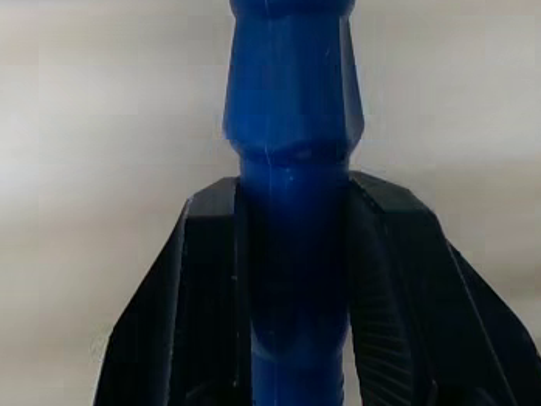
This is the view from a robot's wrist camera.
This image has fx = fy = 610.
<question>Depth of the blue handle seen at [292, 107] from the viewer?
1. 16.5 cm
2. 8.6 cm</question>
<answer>2</answer>
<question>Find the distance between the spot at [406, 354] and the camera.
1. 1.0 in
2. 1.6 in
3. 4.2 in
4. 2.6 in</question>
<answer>4</answer>
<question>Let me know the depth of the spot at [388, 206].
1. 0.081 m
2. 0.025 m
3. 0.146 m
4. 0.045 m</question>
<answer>1</answer>
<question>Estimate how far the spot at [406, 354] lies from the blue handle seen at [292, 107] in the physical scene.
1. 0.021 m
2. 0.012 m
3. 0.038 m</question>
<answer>3</answer>
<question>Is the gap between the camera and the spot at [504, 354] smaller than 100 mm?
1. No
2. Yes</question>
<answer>2</answer>
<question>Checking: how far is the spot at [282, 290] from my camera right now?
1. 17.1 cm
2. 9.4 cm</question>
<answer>2</answer>
